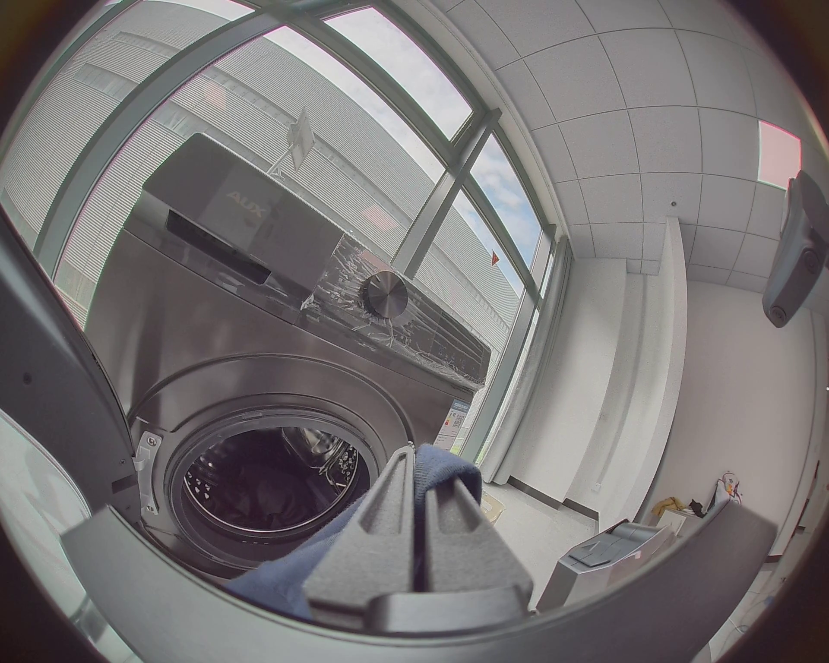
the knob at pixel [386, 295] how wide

2.5in.

